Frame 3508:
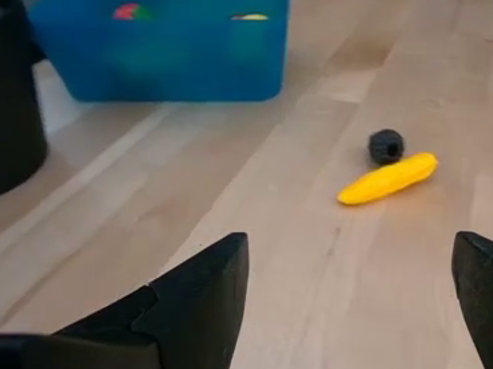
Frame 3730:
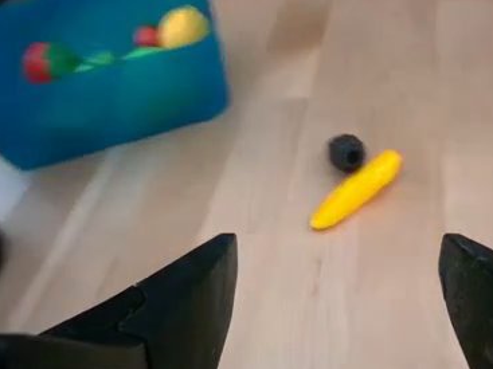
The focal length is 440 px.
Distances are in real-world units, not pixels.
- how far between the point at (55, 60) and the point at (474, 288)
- It comes to 352 mm.
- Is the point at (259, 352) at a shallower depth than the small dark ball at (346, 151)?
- yes
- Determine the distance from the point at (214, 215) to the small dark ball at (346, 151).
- It's about 89 mm.
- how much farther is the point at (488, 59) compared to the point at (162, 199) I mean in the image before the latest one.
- Roughly 110 mm.
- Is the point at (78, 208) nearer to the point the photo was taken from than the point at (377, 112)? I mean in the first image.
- yes
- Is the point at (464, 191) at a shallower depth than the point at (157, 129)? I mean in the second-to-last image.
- yes
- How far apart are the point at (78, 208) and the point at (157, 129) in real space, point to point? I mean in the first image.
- About 84 mm, straight-line.
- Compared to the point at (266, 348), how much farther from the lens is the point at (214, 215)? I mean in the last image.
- 59 mm.
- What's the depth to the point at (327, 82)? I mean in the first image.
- Somewhere near 355 mm.
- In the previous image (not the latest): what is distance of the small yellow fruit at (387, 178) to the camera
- That's 242 mm.
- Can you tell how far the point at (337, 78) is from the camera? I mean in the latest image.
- The depth is 322 mm.
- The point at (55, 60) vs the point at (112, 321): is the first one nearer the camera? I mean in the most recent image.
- no
